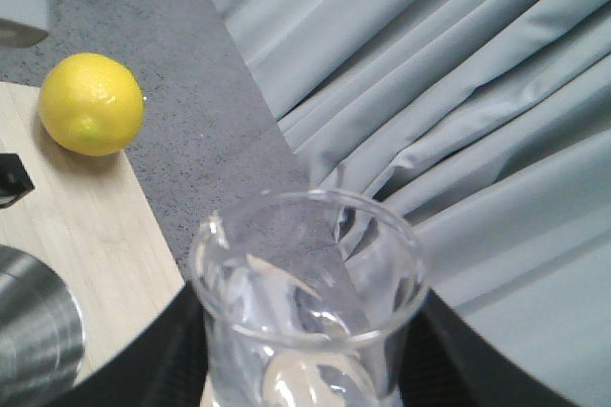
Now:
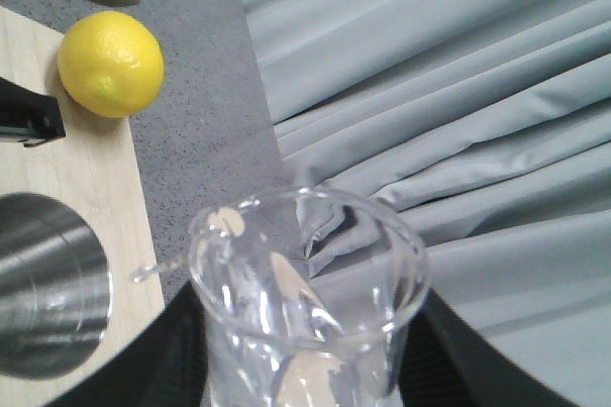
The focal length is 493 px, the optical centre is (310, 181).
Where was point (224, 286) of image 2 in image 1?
moved
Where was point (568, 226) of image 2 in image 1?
[594, 146]
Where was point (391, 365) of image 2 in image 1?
moved
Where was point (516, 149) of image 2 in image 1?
[522, 82]
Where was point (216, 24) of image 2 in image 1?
[196, 38]
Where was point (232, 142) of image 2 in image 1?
[238, 149]
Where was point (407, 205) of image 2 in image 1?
[425, 167]
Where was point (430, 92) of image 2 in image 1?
[421, 47]
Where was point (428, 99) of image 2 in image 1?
[421, 55]
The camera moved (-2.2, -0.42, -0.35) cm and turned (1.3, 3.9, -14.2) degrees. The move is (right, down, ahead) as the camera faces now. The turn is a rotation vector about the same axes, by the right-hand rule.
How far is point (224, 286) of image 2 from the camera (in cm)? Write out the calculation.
Match in image 1: it moved, so can't triangulate
Depth ≈ 11.3 cm
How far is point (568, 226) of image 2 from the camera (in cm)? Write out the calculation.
Match in image 1: (594, 146)
Lens distortion: small
Corrected for the turn = (594, 146) rotated by (-1.3, -3.9, 14.2) degrees = (550, 222)
Parallax in x = 550 - 568 = -18 px
Pixels from centre = 550 - 310 = 240 px
Depth = (focal length × move right - pixels from centre × move ahead) / parallax = (493 × (-2.2) - 240 × (-0.35)) / (-18) = (-1084.6 - (-84)) / (-18) = -1000.6 / (-18) = 55.6 cm
